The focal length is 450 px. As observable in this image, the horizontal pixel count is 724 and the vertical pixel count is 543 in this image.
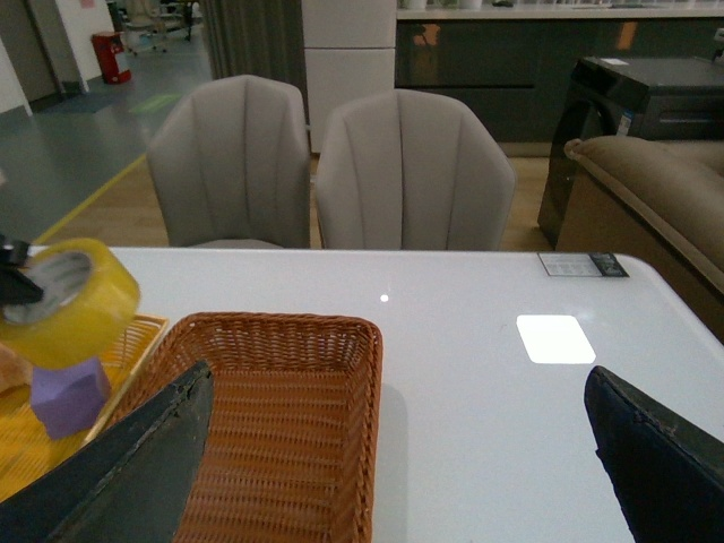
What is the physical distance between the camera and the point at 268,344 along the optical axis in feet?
1.764

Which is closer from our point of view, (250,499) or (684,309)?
(250,499)

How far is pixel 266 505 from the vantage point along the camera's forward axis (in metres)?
0.404

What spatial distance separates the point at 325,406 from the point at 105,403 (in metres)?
0.235

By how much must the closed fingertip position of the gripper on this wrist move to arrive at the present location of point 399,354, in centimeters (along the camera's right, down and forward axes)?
(4.1, 7.8, 48.6)

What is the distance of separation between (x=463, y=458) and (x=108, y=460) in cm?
44.9

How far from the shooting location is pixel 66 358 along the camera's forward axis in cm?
36.5

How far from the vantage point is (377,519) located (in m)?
0.403

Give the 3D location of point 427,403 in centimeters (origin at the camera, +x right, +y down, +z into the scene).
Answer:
(7.4, 14.6, 51.9)

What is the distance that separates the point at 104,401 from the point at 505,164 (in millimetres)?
869

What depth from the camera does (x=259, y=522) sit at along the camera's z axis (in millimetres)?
390

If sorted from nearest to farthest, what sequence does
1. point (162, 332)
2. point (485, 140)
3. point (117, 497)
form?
point (117, 497), point (162, 332), point (485, 140)

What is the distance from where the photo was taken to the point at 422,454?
1.517 feet

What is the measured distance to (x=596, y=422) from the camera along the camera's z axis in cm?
9.4

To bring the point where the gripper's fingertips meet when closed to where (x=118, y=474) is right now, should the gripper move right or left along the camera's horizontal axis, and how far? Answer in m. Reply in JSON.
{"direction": "left", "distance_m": 0.044}

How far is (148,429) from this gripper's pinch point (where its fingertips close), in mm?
51

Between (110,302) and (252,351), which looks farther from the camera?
(252,351)

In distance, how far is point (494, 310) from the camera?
68.6 cm

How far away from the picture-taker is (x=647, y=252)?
117.9 cm

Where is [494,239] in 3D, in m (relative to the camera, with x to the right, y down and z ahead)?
(0.305, -0.087, 1.036)

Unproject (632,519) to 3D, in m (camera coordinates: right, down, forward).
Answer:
(0.051, 0.046, 0.085)

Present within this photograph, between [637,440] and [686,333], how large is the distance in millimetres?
705

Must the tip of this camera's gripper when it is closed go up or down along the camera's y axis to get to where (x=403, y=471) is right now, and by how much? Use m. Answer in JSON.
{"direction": "down", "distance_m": 0.170}

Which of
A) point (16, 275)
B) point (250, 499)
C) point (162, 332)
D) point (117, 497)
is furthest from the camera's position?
point (162, 332)

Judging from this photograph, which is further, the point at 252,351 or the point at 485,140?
the point at 485,140

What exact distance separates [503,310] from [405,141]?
0.482 m

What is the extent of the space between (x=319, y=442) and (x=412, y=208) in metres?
0.683
